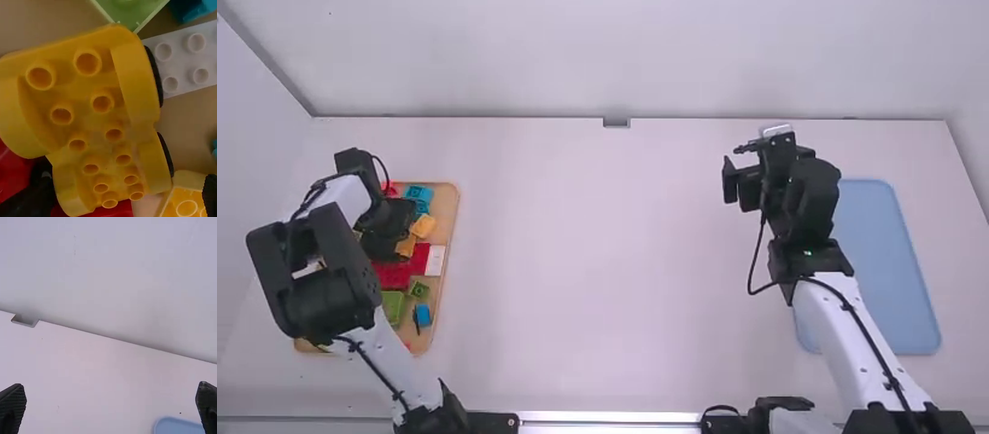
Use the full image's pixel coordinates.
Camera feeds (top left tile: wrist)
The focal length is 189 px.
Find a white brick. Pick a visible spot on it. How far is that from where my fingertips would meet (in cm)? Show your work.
Where the fingertips would meet: pixel (129, 186), depth ~ 9.5 cm
White brick: pixel (199, 55), depth ~ 9.6 cm
Forward = object depth - fingertip depth = 9.6 - 9.5 = 0.1 cm
Right of the fingertips ~ 3.6 cm
Down from the fingertips ~ -6.7 cm
Distance = sqrt(forward**2 + right**2 + down**2) = sqrt(0.1**2 + 3.6**2 + (-6.7)**2) = 7.6 cm
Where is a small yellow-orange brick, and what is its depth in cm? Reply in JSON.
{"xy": [182, 208], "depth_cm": 11.3}
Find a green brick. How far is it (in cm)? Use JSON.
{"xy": [129, 9], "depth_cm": 7.8}
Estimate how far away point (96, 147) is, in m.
0.09
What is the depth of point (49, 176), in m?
0.10
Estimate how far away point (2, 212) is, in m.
0.06
